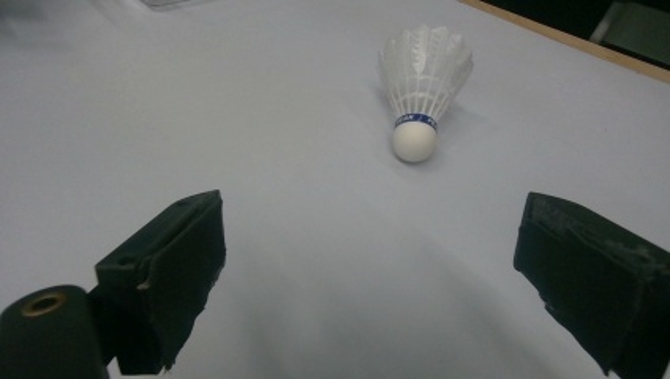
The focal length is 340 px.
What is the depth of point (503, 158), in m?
0.222
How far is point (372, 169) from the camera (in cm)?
20.5
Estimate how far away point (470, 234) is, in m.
0.179
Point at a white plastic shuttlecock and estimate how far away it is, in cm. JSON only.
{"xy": [424, 56], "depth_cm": 20.9}
